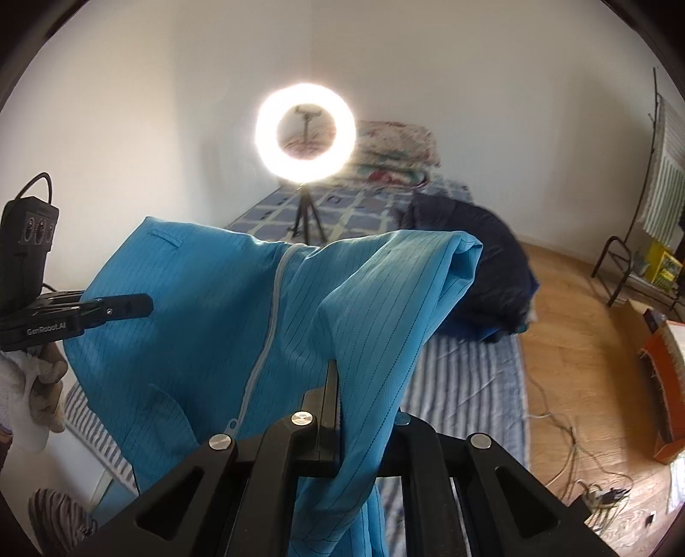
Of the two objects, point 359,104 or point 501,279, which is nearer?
point 501,279

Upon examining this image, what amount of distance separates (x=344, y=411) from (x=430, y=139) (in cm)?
130.1

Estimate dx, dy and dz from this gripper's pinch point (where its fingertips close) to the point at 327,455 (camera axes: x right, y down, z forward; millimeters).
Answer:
(-6, 10, -64)

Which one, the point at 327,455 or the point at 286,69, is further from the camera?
the point at 286,69

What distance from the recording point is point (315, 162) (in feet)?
2.326

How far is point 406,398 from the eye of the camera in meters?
0.452

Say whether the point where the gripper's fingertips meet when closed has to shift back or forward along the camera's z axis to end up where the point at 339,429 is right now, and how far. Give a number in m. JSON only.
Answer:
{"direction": "back", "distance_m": 0.054}

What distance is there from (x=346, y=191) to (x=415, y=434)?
1.224 meters

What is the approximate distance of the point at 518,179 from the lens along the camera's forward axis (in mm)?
1373

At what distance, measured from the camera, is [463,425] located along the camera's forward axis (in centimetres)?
39.8

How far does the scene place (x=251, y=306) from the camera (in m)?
0.191

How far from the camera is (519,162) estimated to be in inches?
51.19

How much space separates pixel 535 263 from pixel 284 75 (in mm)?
1823

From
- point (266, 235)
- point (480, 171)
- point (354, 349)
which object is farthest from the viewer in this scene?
point (480, 171)

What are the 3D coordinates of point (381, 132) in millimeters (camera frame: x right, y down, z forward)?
(180, -756, 1078)

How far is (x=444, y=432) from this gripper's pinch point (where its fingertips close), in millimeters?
379

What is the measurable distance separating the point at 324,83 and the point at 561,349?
2.001m

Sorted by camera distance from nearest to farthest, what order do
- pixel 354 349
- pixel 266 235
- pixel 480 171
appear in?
pixel 354 349 < pixel 266 235 < pixel 480 171

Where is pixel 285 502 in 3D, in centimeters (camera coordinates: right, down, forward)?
(-1.3, 4.8, 4.6)

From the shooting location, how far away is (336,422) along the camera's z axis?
7.8 cm

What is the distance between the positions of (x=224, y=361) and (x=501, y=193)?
1.896 meters

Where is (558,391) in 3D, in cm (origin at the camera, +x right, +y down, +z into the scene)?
(83.6, 38.3, 71.7)

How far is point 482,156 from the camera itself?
1373mm

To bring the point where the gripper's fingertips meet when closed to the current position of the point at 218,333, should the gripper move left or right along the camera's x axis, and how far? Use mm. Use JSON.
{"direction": "left", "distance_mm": 95}

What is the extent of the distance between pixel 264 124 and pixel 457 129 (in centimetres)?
127.1

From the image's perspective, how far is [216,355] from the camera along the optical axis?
175 millimetres

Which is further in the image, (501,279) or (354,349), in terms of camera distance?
(501,279)
